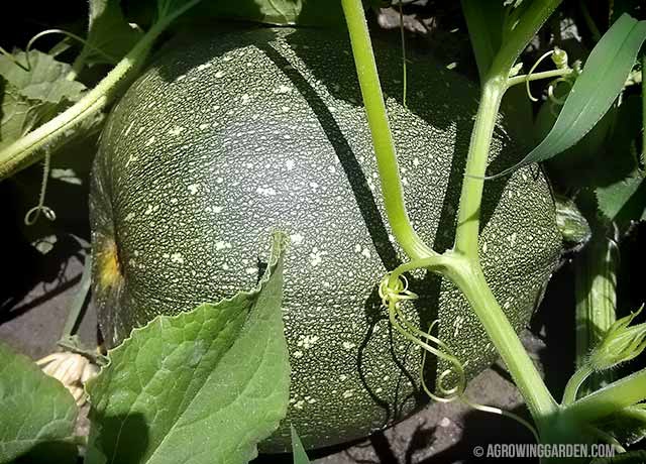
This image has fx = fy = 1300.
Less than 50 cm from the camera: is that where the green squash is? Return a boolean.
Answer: false
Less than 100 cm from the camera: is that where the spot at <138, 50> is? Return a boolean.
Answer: true
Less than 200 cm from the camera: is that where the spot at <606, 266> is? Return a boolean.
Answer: true
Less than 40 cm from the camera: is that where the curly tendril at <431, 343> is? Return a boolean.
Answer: false
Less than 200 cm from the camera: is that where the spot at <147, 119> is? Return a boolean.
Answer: true
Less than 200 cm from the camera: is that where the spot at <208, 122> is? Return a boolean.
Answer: true
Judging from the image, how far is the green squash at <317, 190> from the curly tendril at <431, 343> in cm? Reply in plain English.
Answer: The 3D distance between the green squash at <317, 190> and the curly tendril at <431, 343> comes to 11 cm.
